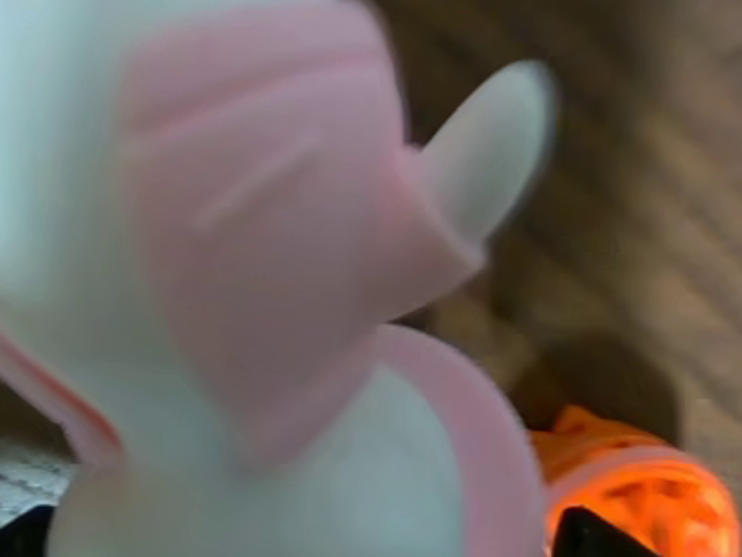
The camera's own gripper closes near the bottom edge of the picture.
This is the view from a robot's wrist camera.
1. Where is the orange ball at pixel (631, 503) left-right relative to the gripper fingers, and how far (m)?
For the orange ball at pixel (631, 503): 0.059 m to the right.
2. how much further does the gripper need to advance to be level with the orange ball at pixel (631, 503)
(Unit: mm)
Approximately 17 mm.
